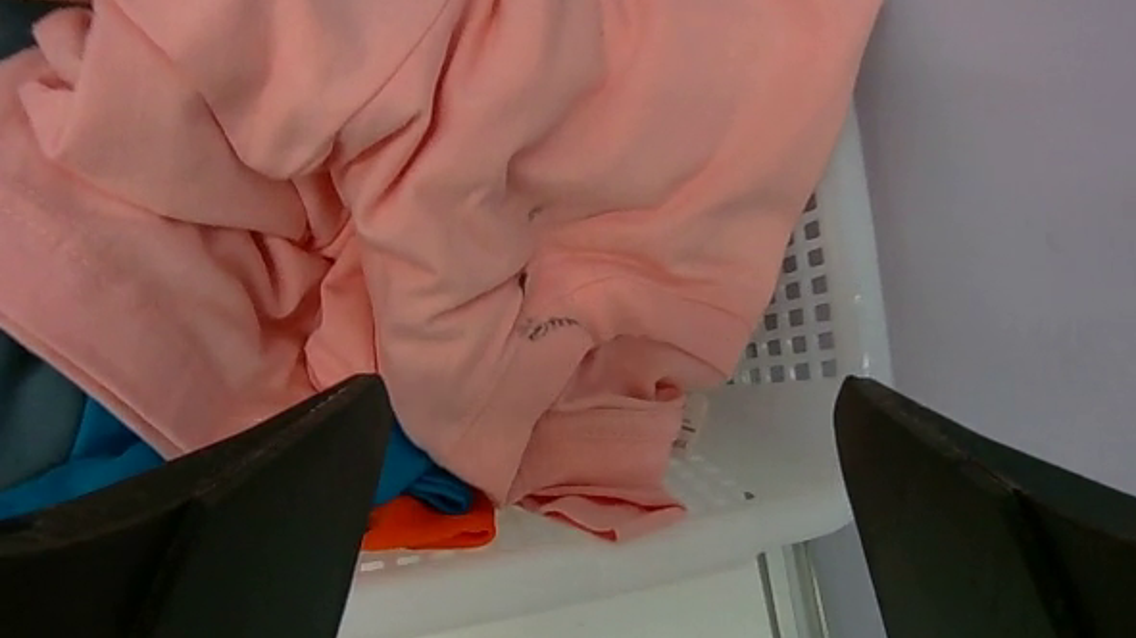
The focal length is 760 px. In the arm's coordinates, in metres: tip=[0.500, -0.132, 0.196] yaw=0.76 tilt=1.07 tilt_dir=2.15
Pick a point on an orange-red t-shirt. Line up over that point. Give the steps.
Orange-red t-shirt: pixel (425, 525)
Spot straight below the gripper: (519, 405)
Error right in the image ≈ -0.026 m
Error up in the image ≈ -0.036 m
Image right, in the arm's axes = (cos(yaw), sin(yaw)) = (cos(0.76), sin(0.76)) = (0.725, 0.689)
Image up, in the arm's axes = (-sin(yaw), cos(yaw)) = (-0.689, 0.725)
Move = error right · image right + error up · image up = -0.026 · (0.725, 0.689) + (-0.036) · (-0.689, 0.725) = (0.006, -0.044) m
New position = tip + move = (0.500, -0.132) + (0.006, -0.044) = (0.506, -0.176) m
Length of the move = √(0.006² + (-0.044)²) = 0.044 m
Lined up to begin with (within 0.02 m)? 0.044 ≥ 0.02, so no
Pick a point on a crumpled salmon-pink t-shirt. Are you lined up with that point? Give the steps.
Crumpled salmon-pink t-shirt: pixel (502, 116)
Spot straight below the gripper: (519, 405)
Error right in the image ≈ -0.013 m
Error up in the image ≈ 0.077 m
Image right, in the arm's axes = (cos(yaw), sin(yaw)) = (cos(0.76), sin(0.76)) = (0.725, 0.689)
Image up, in the arm's axes = (-sin(yaw), cos(yaw)) = (-0.689, 0.725)
Move = error right · image right + error up · image up = -0.013 · (0.725, 0.689) + 0.077 · (-0.689, 0.725) = (-0.062, 0.047) m
New position = tip + move = (0.500, -0.132) + (-0.062, 0.047) = (0.438, -0.085) m
Length of the move = √((-0.062)² + 0.047²) = 0.078 m
Lined up (within 0.02 m)? 0.078 ≥ 0.02, so no
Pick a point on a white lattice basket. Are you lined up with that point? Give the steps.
White lattice basket: pixel (808, 464)
Spot straight below the gripper: (519, 405)
Error right in the image ≈ 0.114 m
Error up in the image ≈ -0.020 m
Image right, in the arm's axes = (cos(yaw), sin(yaw)) = (cos(0.76), sin(0.76)) = (0.725, 0.689)
Image up, in the arm's axes = (-sin(yaw), cos(yaw)) = (-0.689, 0.725)
Move = error right · image right + error up · image up = 0.114 · (0.725, 0.689) + (-0.020) · (-0.689, 0.725) = (0.096, 0.064) m
New position = tip + move = (0.500, -0.132) + (0.096, 0.064) = (0.596, -0.068) m
Length of the move = √(0.096² + 0.064²) = 0.115 m
Lined up (within 0.02 m)? 0.115 ≥ 0.02, so no
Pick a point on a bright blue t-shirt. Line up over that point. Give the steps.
Bright blue t-shirt: pixel (97, 450)
Spot straight below the gripper: (519, 405)
Error right in the image ≈ -0.106 m
Error up in the image ≈ -0.013 m
Image right, in the arm's axes = (cos(yaw), sin(yaw)) = (cos(0.76), sin(0.76)) = (0.725, 0.689)
Image up, in the arm's axes = (-sin(yaw), cos(yaw)) = (-0.689, 0.725)
Move = error right · image right + error up · image up = -0.106 · (0.725, 0.689) + (-0.013) · (-0.689, 0.725) = (-0.068, -0.082) m
New position = tip + move = (0.500, -0.132) + (-0.068, -0.082) = (0.432, -0.214) m
Length of the move = √((-0.068)² + (-0.082)²) = 0.107 m
Lined up to begin with (within 0.02 m)? 0.107 ≥ 0.02, so no
